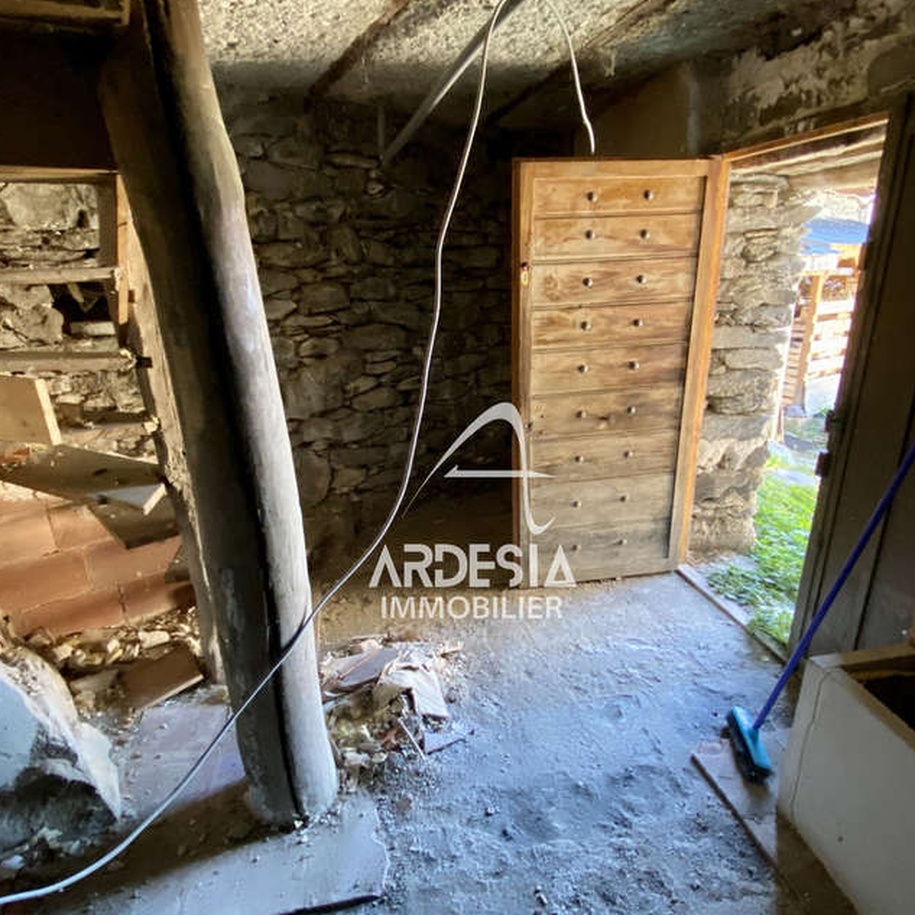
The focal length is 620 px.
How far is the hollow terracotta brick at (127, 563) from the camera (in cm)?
262.7
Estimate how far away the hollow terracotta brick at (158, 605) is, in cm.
274.0
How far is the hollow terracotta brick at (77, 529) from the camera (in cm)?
244.7
